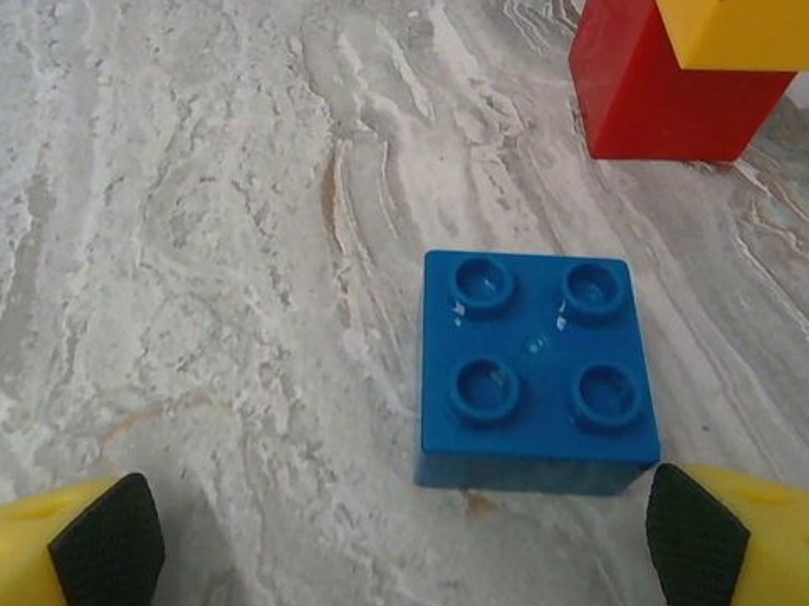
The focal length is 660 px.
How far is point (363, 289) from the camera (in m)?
0.118
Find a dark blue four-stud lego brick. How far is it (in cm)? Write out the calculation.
Pixel: (532, 366)
Edges: (536, 490), (546, 257)
Size in pixels = √((546 - 536)² + (490 - 257)²) = 233 px
Real size ≈ 3.4 cm
Depth = focal length × real size / size in pixels = 660 × 3.4 / 233 = 9.6 cm
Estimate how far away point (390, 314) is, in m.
0.116
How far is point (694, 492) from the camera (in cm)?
8.1
